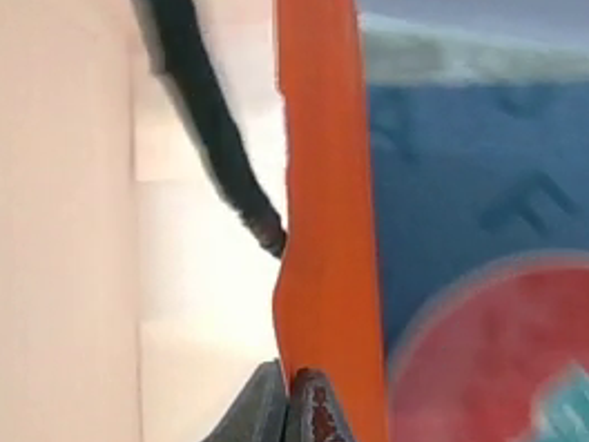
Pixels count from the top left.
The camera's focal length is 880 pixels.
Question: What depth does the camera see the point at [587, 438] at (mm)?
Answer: The distance between the lens and the point at [587, 438] is 489 mm.

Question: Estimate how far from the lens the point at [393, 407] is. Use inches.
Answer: Along the camera's viewing axis, the point at [393, 407] is 19 in out.

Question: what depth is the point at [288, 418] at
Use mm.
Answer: The point at [288, 418] has a depth from the camera of 115 mm.

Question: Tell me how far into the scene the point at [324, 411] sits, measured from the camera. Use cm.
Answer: From the lens, the point at [324, 411] is about 12 cm away.

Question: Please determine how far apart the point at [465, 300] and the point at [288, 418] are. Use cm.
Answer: Going straight from the point at [465, 300] to the point at [288, 418] covers 40 cm.

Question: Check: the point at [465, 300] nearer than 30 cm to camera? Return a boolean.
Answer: false

